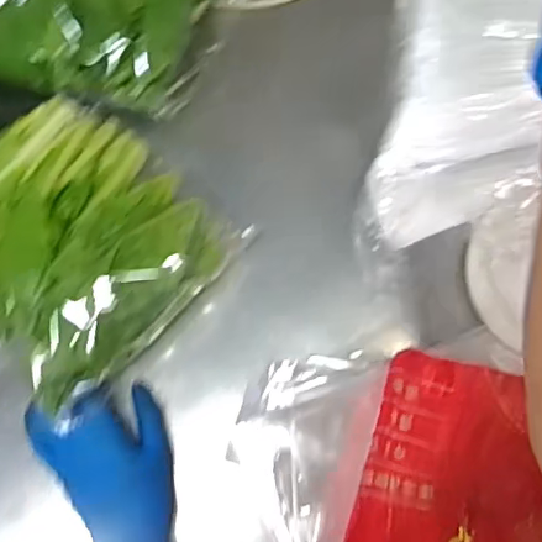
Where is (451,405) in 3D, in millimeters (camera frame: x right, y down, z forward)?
(133, 100, 507)

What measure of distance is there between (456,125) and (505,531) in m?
0.30

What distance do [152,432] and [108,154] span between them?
215 mm

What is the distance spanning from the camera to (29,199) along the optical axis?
0.50 meters

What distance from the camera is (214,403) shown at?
0.54 meters

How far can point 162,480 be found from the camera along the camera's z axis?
0.52 meters

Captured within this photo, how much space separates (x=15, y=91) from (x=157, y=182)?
13.0 cm

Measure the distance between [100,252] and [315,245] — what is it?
0.660 ft

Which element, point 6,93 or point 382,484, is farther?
point 6,93

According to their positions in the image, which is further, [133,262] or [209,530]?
[209,530]

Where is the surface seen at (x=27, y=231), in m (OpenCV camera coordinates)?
(-0.168, -0.026, 0.493)

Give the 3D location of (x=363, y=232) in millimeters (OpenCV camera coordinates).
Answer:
(72, -28, 545)

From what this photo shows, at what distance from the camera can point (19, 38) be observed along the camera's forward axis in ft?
1.78

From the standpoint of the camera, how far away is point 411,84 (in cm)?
52.7

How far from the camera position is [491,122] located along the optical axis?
50.3 cm

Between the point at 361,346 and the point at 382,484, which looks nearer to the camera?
the point at 382,484

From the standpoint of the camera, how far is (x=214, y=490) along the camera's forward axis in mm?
529

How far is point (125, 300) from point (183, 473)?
0.491 ft

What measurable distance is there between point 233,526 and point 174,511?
4.9 centimetres

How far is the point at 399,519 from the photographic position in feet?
1.57

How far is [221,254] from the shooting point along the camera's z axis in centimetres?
53.3
